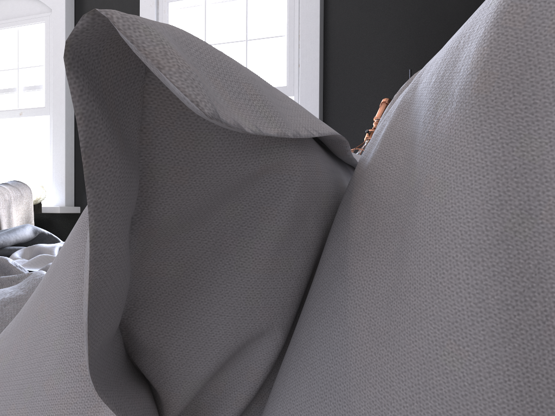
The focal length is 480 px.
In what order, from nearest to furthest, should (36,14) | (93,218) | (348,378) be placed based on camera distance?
(93,218)
(348,378)
(36,14)

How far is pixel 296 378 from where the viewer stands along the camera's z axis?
320 mm

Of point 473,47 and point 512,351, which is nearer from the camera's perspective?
point 512,351

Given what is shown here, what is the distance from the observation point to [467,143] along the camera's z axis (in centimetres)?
24

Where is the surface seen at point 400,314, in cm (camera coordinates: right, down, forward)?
(7, 5, 26)

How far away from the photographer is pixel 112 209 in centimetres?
22

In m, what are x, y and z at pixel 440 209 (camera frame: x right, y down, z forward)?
(0.08, 0.00, 0.25)

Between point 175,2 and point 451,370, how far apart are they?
506 cm

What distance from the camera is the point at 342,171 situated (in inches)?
18.0

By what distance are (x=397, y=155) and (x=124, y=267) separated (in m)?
0.18

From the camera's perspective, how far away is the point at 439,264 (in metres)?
0.24

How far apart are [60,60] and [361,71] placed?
3203 millimetres

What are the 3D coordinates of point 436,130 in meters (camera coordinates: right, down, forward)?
(0.09, -0.05, 0.27)

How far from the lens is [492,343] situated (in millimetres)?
221

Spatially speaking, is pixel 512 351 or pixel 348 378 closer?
pixel 512 351

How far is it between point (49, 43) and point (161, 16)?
1408mm

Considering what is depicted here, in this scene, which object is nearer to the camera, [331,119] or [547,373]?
[547,373]

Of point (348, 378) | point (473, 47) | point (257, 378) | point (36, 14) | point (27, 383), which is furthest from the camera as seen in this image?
point (36, 14)

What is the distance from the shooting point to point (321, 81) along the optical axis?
13.9 ft

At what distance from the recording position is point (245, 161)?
0.29 m

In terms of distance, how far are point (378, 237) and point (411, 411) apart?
0.34ft

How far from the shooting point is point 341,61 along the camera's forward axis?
4227 mm

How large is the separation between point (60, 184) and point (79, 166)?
0.90ft
